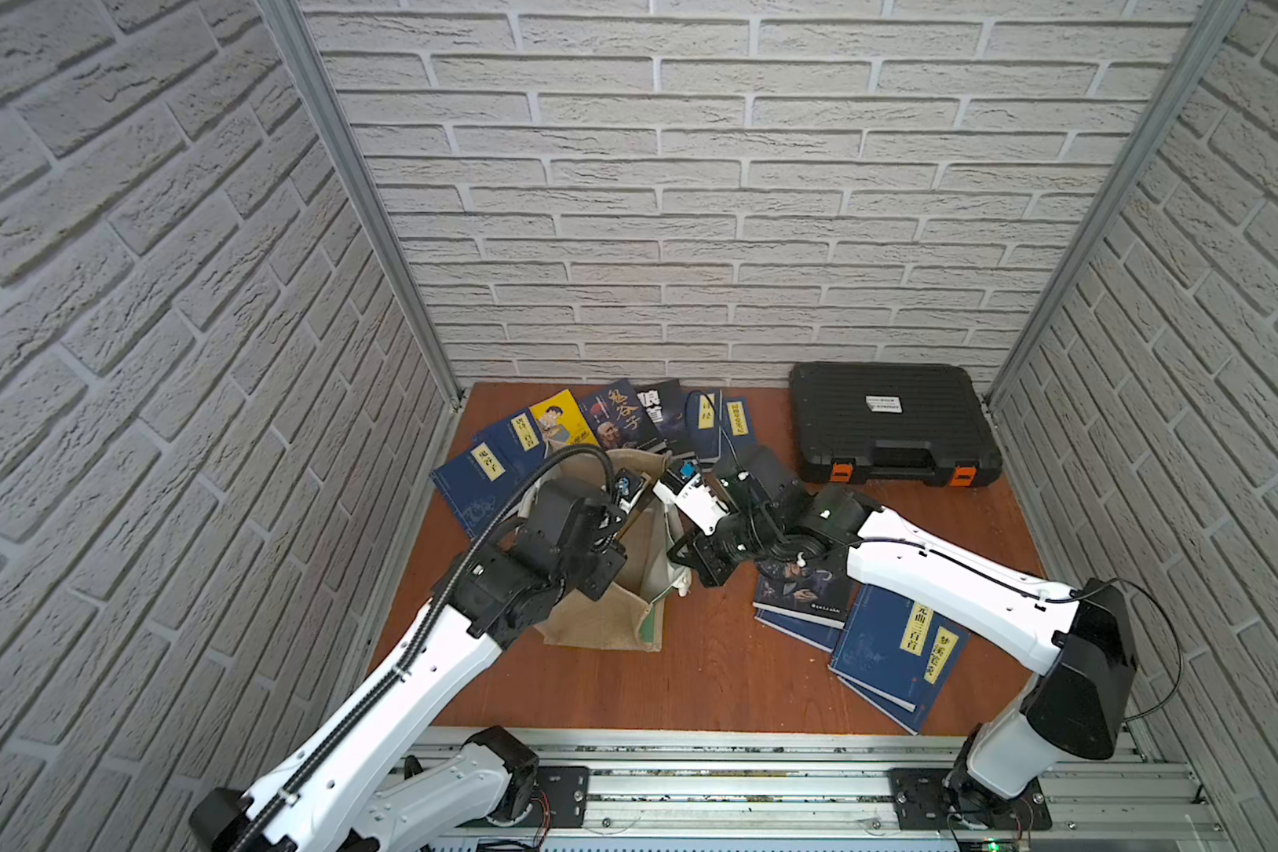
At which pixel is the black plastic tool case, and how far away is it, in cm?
(878, 421), 110.1 cm
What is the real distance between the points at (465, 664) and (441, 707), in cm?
4.3
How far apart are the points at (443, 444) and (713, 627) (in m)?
0.693
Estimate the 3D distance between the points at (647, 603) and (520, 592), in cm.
24.5
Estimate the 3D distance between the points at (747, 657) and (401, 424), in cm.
75.9
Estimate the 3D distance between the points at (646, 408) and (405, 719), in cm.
81.3
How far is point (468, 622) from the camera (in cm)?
46.1
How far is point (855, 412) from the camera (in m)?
1.103
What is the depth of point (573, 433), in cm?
111.9
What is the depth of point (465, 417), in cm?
120.2
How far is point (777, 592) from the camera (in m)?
0.922
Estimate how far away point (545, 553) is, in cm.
52.6
